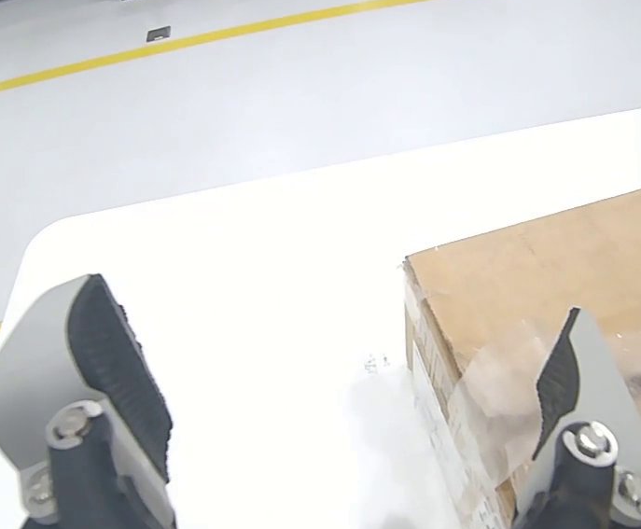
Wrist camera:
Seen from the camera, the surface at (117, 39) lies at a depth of 2.29 metres.
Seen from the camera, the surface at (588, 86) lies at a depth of 1.61 metres.
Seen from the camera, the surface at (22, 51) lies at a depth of 2.37 metres.
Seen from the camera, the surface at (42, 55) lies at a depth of 2.31 metres.
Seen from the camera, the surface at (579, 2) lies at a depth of 1.97 metres.
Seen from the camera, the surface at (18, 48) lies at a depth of 2.40 metres.
